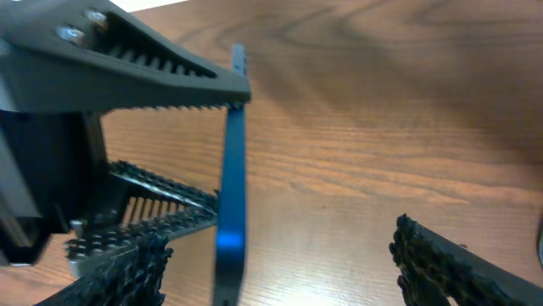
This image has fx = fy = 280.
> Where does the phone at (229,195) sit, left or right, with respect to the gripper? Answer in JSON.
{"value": "left"}
